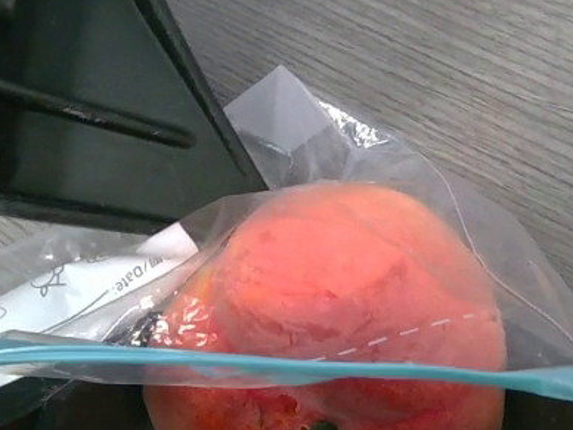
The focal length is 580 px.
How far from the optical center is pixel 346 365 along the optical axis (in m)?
0.09

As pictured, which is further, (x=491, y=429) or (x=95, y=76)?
(x=95, y=76)

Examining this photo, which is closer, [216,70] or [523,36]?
[523,36]

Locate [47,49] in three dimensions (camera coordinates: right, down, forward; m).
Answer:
(-0.047, -0.033, 0.123)

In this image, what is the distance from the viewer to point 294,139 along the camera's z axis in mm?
190

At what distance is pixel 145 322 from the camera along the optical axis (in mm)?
110

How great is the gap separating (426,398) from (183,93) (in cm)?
8.7

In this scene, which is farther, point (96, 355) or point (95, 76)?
point (95, 76)

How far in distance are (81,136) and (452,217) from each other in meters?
0.10

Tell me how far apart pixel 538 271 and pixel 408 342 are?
0.270ft

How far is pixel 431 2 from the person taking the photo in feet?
0.62

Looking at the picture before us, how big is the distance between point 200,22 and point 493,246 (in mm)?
127

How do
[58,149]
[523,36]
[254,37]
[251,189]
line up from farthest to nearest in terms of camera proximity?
[254,37] → [523,36] → [251,189] → [58,149]

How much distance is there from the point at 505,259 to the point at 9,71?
13.2 cm

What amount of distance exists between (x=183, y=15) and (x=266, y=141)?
5.9 centimetres

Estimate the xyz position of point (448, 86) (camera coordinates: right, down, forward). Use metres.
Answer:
(0.051, -0.040, 0.182)

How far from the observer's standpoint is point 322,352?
3.81 inches

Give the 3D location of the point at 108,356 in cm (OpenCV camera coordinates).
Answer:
(-3.0, 2.4, 10.0)

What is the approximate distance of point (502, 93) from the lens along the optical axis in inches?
6.96

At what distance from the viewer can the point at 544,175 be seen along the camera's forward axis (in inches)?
6.60

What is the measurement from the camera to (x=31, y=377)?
10.2cm

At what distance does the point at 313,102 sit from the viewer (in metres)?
0.19

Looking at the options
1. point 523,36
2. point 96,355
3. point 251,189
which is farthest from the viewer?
point 523,36
